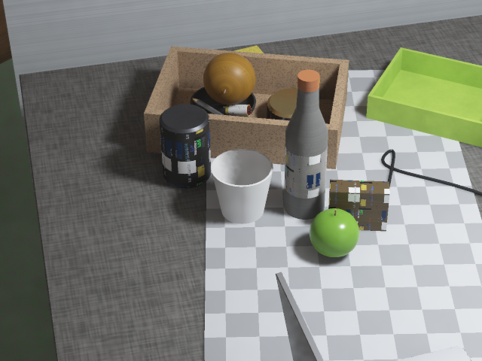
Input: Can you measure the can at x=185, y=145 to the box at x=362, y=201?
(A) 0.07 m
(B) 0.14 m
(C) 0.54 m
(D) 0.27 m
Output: D
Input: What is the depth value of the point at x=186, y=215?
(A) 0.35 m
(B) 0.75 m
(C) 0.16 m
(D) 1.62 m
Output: D
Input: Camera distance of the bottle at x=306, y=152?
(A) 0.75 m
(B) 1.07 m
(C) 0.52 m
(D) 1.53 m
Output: D
